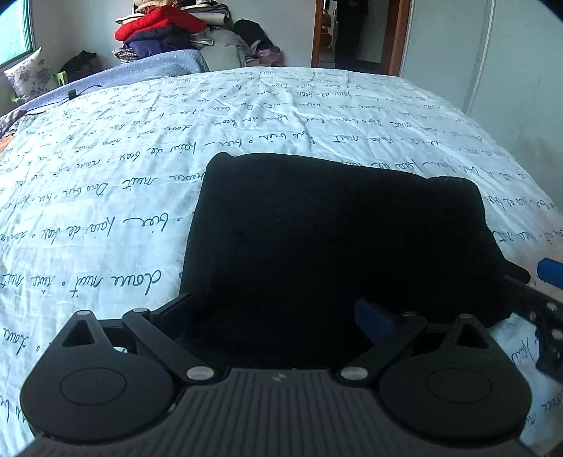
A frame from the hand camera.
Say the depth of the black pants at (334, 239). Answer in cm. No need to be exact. Somewhere near 19 centimetres.
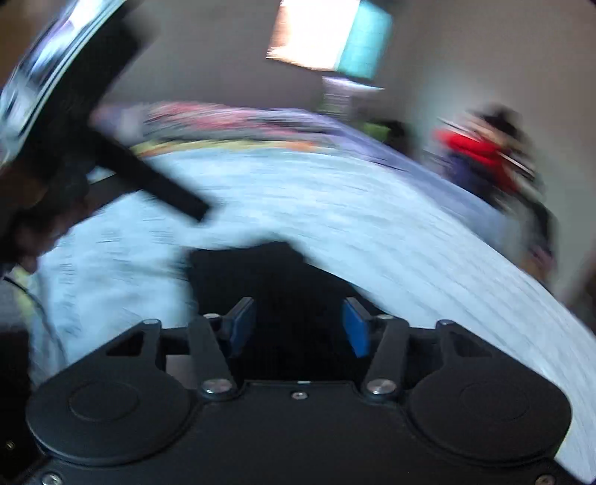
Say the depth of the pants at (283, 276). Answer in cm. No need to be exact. Somewhere near 29 centimetres.
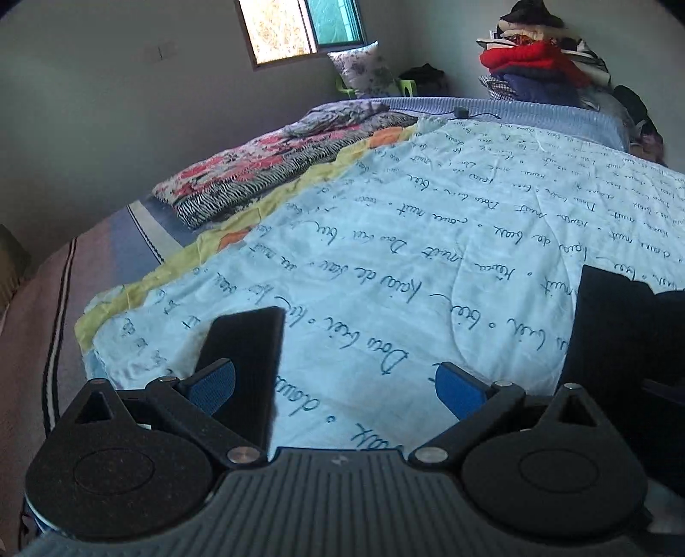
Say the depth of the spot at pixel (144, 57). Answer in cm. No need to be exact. Somewhere near 121 centimetres.
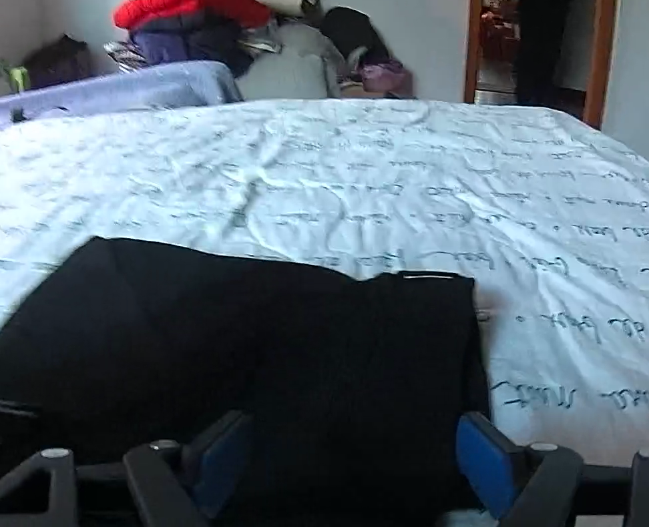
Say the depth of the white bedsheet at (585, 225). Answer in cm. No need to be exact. Somewhere near 37 centimetres.
